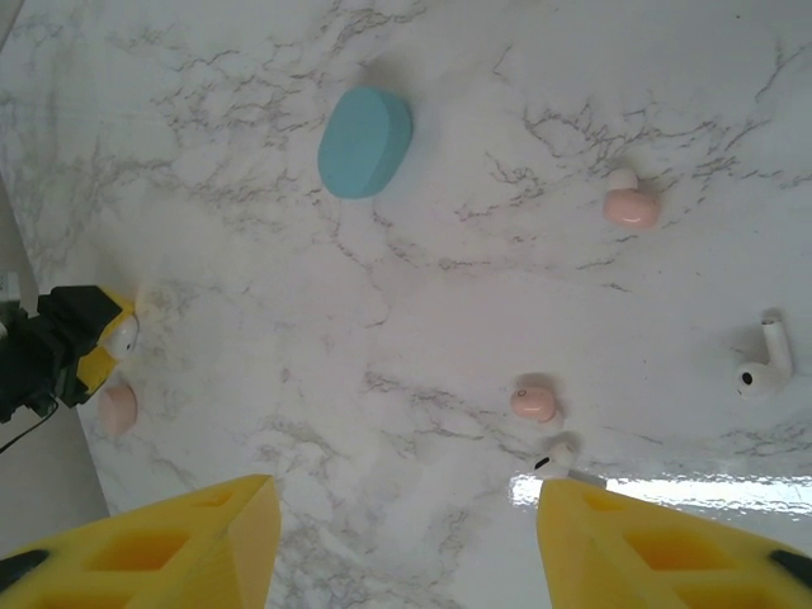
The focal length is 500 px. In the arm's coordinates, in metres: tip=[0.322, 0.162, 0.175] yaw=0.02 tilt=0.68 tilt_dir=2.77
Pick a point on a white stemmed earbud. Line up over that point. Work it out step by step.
White stemmed earbud: at (759, 381)
Where the gripper would land: (631, 321)
Gap right in the picture: about 0.050 m
Gap up in the picture: about -0.011 m
Picture right, in the arm's axes = (cos(yaw), sin(yaw)) = (cos(0.02), sin(0.02)) = (1.000, 0.020)
Picture up, in the arm's axes = (-sin(yaw), cos(yaw)) = (-0.020, 1.000)
Move = gap right * picture right + gap up * picture up = 0.050 * (1.000, 0.020) + (-0.011) * (-0.020, 1.000) = (0.050, -0.010) m
Target = tip + move = (0.322, 0.162) + (0.050, -0.010) = (0.372, 0.152) m
Distance to move = sqrt(0.050^2 + (-0.010)^2) = 0.051 m
Lined up before the move (within 0.02 m)? 0.051 >= 0.02, so no
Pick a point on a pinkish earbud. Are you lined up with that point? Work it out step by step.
Pinkish earbud: at (534, 402)
Where the gripper would land: (631, 321)
Gap right in the picture: about -0.038 m
Gap up in the picture: about -0.043 m
Picture right, in the arm's axes = (cos(yaw), sin(yaw)) = (cos(0.02), sin(0.02)) = (1.000, 0.020)
Picture up, in the arm's axes = (-sin(yaw), cos(yaw)) = (-0.020, 1.000)
Move = gap right * picture right + gap up * picture up = -0.038 * (1.000, 0.020) + (-0.043) * (-0.020, 1.000) = (-0.037, -0.044) m
Target = tip + move = (0.322, 0.162) + (-0.037, -0.044) = (0.285, 0.118) m
Distance to move = sqrt((-0.037)^2 + (-0.044)^2) = 0.057 m
Lined up (within 0.02 m)? 0.057 >= 0.02, so no
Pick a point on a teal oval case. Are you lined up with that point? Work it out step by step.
Teal oval case: at (368, 133)
Where the gripper would land: (631, 321)
Gap right in the picture: about -0.123 m
Gap up in the picture: about 0.086 m
Picture right, in the arm's axes = (cos(yaw), sin(yaw)) = (cos(0.02), sin(0.02)) = (1.000, 0.020)
Picture up, in the arm's axes = (-sin(yaw), cos(yaw)) = (-0.020, 1.000)
Move = gap right * picture right + gap up * picture up = -0.123 * (1.000, 0.020) + 0.086 * (-0.020, 1.000) = (-0.125, 0.084) m
Target = tip + move = (0.322, 0.162) + (-0.125, 0.084) = (0.197, 0.246) m
Distance to move = sqrt((-0.125)^2 + 0.084^2) = 0.151 m
Lined up (within 0.02 m)? 0.151 >= 0.02, so no
